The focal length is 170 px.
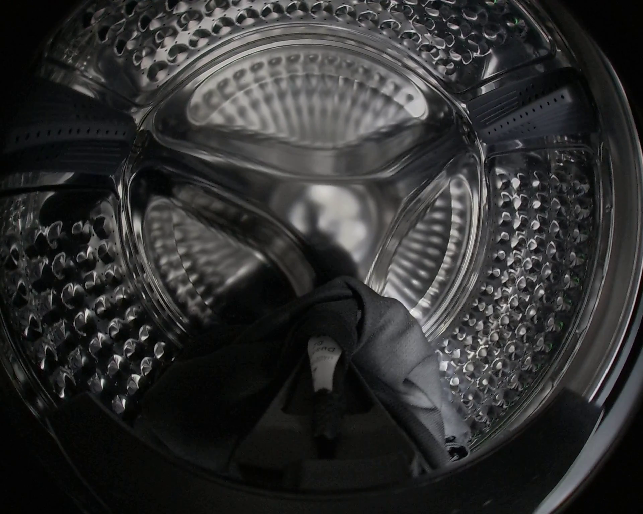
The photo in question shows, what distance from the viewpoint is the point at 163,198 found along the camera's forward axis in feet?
0.477

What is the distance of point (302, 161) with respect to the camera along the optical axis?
151 millimetres

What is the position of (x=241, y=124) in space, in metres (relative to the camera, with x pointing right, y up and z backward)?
(-0.076, 0.129, -0.136)

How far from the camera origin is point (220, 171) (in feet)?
0.473

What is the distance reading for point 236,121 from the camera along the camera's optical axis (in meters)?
0.135

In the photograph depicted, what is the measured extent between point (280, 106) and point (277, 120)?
17mm

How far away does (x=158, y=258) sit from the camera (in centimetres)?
14.7

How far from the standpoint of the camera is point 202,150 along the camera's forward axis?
13.5cm

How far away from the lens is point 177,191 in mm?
148

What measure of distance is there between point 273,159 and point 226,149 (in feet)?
0.158

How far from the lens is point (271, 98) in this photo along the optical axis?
5.30 inches

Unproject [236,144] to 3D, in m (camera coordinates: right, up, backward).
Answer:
(-0.078, 0.107, -0.138)

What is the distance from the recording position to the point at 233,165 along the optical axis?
0.142 m

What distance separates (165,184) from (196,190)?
4.3cm

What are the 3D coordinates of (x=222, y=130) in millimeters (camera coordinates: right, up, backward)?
(-95, 125, -134)

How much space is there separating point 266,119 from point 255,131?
0.016 m
